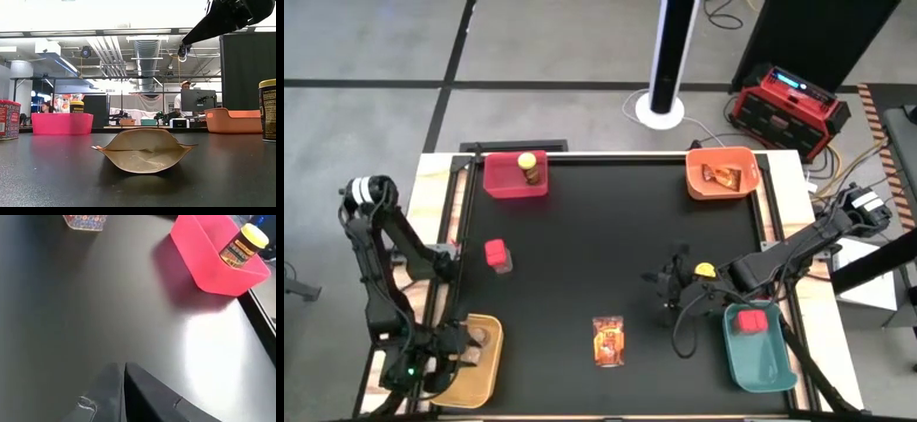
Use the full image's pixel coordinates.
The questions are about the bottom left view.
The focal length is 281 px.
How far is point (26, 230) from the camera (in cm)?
40.4
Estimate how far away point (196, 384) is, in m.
0.362
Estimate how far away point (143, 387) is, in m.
0.083
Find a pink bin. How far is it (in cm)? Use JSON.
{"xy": [205, 249], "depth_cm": 48.4}
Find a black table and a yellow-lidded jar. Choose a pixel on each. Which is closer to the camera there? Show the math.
Black table: pixel (42, 305), depth ≈ 33.5 cm
Yellow-lidded jar: pixel (242, 246), depth ≈ 47.2 cm
Compare the depths: 33.5 < 47.2
Answer: black table
